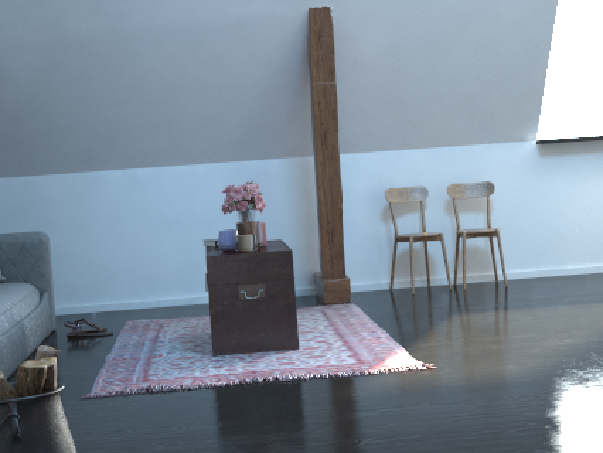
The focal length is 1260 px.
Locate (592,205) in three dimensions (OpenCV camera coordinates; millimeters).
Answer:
(2030, -145, 8759)

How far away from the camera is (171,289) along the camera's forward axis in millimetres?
8561

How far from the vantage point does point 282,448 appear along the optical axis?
13.4 feet

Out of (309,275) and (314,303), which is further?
(309,275)

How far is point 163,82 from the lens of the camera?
8.04 m

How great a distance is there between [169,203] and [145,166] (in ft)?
0.98

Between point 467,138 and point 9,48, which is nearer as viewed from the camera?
point 9,48

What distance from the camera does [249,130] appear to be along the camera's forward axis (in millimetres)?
8382

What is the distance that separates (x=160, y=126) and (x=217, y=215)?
744 millimetres

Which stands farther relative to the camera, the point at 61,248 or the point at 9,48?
the point at 61,248

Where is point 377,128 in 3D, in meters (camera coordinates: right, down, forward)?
(0.51, -0.67, 8.48)

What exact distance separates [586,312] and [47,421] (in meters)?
3.90

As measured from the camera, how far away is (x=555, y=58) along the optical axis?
24.8 metres

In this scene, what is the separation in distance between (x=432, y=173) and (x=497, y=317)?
203 centimetres

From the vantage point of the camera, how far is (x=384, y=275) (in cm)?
867

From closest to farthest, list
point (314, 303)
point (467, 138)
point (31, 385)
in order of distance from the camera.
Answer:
point (31, 385), point (314, 303), point (467, 138)

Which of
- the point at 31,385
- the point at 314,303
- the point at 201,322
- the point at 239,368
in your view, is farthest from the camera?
the point at 314,303

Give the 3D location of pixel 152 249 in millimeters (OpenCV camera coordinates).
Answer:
(-1015, 157, 8541)

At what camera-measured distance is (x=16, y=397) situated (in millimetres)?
3634

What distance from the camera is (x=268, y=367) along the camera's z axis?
5.69 meters

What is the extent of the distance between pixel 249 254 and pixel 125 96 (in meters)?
2.35

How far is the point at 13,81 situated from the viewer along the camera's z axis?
26.0ft

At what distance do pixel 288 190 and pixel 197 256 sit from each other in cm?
77
